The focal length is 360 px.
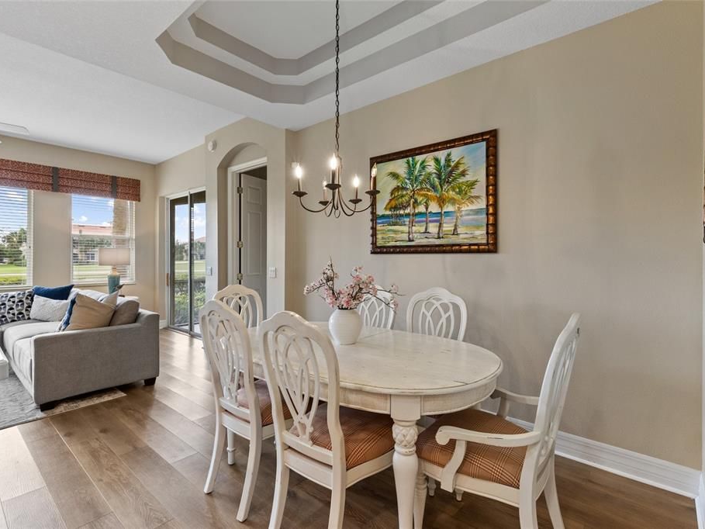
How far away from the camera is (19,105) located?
153 inches

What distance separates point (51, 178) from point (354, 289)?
557cm

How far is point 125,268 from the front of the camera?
19.8 ft

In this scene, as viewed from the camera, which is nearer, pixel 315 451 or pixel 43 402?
pixel 315 451

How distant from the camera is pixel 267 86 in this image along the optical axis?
324 cm

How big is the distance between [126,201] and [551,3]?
250 inches

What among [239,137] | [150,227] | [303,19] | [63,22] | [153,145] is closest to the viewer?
[63,22]

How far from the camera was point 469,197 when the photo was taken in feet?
8.73

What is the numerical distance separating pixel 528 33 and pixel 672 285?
67.1 inches

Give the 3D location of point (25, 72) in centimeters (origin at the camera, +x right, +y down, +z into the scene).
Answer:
(-289, -170, 319)

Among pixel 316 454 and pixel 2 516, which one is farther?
pixel 2 516

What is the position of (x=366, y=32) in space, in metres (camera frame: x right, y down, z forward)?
(0.10, -1.70, 2.65)

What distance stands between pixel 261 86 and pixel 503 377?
10.1 ft

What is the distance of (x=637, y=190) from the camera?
2054 mm

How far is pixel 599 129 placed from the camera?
2160mm

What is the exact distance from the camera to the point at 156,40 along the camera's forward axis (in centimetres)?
235

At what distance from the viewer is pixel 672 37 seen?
1947mm

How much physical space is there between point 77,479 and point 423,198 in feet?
9.44

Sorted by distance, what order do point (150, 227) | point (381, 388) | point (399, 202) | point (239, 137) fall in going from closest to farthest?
1. point (381, 388)
2. point (399, 202)
3. point (239, 137)
4. point (150, 227)

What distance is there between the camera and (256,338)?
215 cm

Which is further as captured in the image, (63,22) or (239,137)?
(239,137)

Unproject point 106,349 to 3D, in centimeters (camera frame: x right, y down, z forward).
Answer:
(-219, 76, 322)

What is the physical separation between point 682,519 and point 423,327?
5.57 ft
